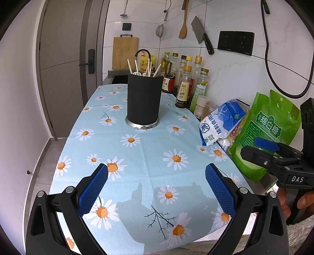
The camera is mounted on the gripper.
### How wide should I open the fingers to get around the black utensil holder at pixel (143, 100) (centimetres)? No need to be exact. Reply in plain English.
I'd say 10cm.

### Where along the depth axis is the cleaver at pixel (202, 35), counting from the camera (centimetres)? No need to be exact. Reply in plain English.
I'd say 42cm.

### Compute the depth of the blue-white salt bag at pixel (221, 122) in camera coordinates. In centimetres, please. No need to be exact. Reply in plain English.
35cm, roughly.

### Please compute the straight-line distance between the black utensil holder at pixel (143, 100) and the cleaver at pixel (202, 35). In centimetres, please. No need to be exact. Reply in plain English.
Straight line: 46cm.

